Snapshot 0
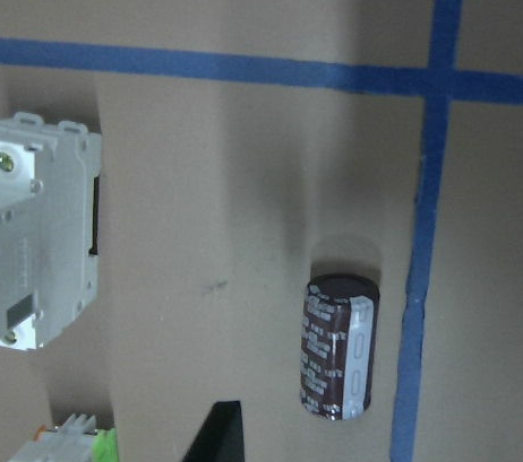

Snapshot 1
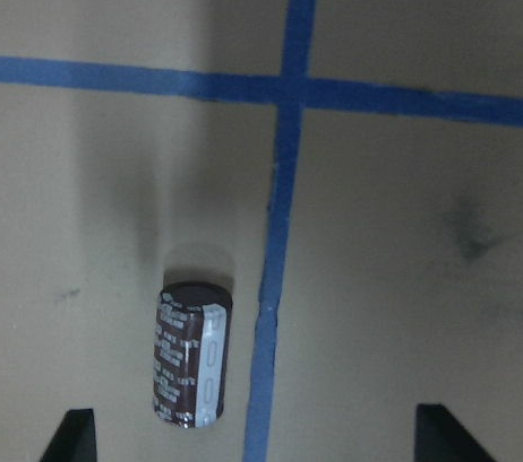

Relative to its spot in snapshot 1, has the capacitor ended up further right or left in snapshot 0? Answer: right
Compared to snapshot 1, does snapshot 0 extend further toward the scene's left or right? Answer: left
